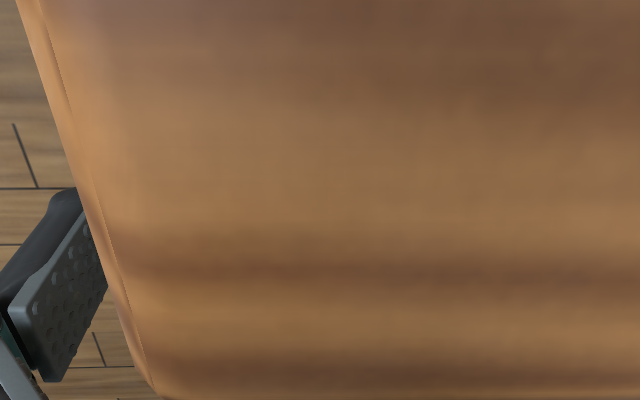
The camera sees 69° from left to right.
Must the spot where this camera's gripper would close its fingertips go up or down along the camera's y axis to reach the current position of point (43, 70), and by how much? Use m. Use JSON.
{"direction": "up", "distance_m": 0.017}

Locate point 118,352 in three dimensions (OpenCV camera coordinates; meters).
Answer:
(-0.480, 0.363, 1.119)

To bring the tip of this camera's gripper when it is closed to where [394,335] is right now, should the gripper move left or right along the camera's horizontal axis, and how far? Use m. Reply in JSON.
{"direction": "right", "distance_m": 0.018}

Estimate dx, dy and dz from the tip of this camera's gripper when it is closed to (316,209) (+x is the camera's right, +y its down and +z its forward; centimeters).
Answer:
(0.9, -0.5, -9.2)

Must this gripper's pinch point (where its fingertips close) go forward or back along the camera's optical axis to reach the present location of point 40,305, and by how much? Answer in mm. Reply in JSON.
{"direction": "back", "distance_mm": 41}

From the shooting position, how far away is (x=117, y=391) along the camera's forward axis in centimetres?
120.5

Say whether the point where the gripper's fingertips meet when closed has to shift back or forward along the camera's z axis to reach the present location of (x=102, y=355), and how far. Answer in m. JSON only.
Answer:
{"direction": "forward", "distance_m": 0.987}

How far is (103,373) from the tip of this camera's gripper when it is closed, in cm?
122.8

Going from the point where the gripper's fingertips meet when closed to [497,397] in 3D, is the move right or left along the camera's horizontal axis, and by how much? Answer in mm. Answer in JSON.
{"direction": "right", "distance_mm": 33}

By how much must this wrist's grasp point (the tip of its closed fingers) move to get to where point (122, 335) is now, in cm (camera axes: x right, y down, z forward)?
(-44.7, 30.8, 95.0)

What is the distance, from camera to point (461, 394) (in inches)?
2.46

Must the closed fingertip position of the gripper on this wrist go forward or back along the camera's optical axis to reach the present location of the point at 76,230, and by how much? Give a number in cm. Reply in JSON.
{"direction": "back", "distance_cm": 2.5}

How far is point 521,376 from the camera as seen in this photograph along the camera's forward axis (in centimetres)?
6.1

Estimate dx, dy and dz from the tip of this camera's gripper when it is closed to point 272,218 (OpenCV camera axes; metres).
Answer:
(0.005, -0.004, -0.091)

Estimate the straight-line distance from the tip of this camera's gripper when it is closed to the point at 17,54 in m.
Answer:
0.772

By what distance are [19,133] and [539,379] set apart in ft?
3.003

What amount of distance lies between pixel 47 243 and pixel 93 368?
48.13 inches

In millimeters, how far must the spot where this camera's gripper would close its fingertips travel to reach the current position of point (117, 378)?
1233

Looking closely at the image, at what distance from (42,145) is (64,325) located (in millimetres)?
827

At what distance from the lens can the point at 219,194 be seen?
0.043 meters
